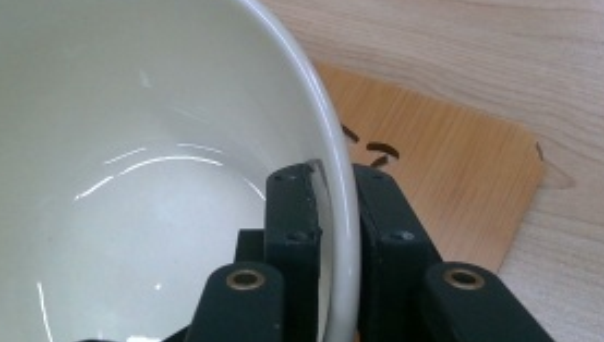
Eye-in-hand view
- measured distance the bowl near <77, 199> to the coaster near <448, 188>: 131 mm
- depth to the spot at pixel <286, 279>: 75 mm
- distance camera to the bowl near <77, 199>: 173 mm
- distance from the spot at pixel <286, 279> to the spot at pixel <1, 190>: 142 mm
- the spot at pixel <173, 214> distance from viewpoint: 167 mm
